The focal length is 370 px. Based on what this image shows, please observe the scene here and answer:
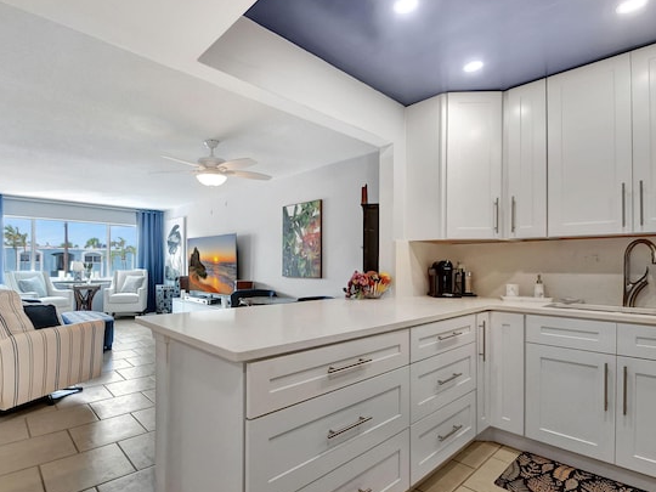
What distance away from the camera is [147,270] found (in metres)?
7.98

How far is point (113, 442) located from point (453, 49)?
3.11 metres

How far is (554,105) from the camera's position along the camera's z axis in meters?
2.45

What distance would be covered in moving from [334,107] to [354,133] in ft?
0.99

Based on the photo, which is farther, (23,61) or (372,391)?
(23,61)

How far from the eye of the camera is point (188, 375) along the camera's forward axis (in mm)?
1336

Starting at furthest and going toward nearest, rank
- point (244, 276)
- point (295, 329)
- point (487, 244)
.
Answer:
1. point (244, 276)
2. point (487, 244)
3. point (295, 329)

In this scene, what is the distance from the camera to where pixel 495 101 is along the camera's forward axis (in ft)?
8.69

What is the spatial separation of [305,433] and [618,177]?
7.37 feet

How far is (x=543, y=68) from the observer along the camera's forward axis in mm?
2371

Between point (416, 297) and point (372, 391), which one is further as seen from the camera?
point (416, 297)

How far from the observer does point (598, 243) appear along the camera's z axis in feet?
8.25

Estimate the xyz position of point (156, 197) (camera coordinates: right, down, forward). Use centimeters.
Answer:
(-315, -89, 659)

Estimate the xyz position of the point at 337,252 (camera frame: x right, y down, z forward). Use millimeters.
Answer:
(94, 69, 4225)

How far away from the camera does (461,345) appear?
2085mm

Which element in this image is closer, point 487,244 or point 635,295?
point 635,295

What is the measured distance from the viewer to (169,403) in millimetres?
1449

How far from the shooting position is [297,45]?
2.03m

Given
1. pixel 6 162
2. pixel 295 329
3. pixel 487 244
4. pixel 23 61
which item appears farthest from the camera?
pixel 6 162

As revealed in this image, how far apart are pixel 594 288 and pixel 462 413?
1.26 metres

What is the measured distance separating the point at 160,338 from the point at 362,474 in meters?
0.96

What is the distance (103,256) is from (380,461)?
8097 millimetres

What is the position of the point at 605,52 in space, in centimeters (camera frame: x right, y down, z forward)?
(158, -111, 221)
